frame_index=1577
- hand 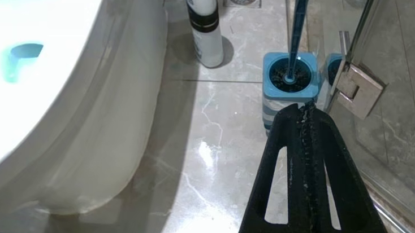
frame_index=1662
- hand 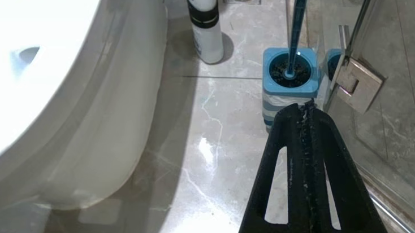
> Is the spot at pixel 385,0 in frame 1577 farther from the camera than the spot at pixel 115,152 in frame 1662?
no
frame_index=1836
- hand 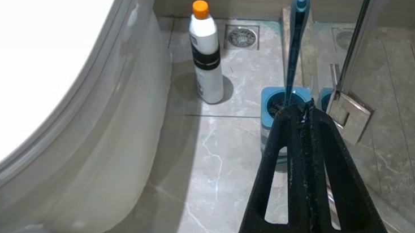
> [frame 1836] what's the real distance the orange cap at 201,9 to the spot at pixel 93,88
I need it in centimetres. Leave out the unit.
33.7
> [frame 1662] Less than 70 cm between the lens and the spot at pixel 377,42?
yes
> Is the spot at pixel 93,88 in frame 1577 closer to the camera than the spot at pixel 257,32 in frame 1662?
yes
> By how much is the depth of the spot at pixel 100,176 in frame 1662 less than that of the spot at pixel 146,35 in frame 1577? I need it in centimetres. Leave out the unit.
12.6
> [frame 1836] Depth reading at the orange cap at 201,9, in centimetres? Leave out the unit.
72.4
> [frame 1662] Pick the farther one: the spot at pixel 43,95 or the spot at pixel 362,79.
spot at pixel 362,79
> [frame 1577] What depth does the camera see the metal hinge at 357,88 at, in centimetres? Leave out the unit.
46.3
